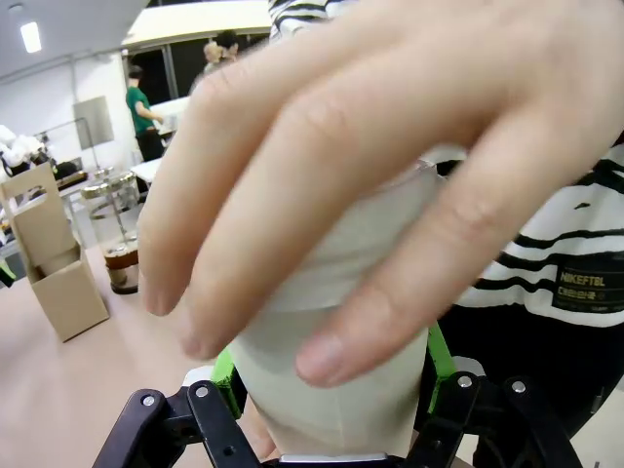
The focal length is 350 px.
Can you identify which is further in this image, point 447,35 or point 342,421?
point 342,421

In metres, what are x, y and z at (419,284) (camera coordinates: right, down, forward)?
(0.021, 0.008, 0.068)

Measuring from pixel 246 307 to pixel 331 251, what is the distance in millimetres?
23

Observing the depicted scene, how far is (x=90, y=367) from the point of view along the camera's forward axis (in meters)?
0.334

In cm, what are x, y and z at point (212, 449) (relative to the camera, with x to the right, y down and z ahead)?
(-2.5, 5.2, 7.6)

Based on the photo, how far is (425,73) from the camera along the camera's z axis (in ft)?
0.206

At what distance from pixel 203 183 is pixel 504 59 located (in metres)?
0.072

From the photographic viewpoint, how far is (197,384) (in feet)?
0.349

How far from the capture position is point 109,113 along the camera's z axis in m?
5.113

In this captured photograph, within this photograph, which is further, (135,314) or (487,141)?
(135,314)

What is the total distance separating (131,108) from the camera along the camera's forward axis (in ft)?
11.612

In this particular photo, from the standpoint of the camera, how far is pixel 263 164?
68 millimetres

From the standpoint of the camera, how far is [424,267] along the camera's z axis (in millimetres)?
67

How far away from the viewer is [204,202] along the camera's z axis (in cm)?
8.0

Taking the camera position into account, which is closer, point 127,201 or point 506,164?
point 506,164

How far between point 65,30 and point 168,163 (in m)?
4.997

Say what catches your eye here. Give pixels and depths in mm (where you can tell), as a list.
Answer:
- drink (123, 266): 470 mm
- glass press pot (115, 209)

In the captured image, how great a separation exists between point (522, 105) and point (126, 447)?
0.416 feet
